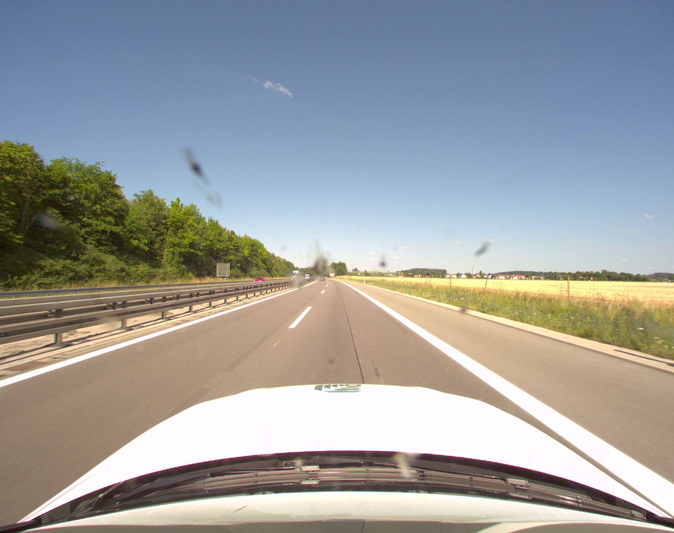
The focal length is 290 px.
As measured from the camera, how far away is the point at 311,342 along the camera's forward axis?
651cm

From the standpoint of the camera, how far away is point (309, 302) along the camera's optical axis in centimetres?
1671

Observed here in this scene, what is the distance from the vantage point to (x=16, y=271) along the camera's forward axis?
22.4 m

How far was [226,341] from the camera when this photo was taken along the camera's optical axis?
6.87 m

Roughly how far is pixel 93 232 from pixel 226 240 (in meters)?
34.9

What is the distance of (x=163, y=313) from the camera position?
1152 centimetres

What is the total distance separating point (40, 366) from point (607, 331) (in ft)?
39.1

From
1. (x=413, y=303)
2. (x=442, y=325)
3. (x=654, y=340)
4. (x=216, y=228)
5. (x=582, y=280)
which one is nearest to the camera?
(x=654, y=340)

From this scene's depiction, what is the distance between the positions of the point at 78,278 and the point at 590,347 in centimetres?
3649

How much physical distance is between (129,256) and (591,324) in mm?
43946

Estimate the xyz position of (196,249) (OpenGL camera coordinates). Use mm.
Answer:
(-26206, 3103, -53811)

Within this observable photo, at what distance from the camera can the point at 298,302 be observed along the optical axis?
1670 cm

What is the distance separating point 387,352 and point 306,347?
168 cm

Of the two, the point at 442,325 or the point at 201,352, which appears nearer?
the point at 201,352

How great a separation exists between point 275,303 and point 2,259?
22.6 metres

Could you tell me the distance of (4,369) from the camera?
4909 mm

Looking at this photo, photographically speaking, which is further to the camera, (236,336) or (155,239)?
(155,239)

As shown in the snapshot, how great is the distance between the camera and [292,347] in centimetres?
612

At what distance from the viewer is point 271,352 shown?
5777 mm

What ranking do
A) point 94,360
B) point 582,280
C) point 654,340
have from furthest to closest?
point 582,280 > point 654,340 > point 94,360

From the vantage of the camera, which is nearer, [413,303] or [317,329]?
[317,329]

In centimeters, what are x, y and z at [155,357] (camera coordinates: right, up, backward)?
(-350, -173, -550)

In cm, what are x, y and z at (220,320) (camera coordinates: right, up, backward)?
(-417, -192, -1027)
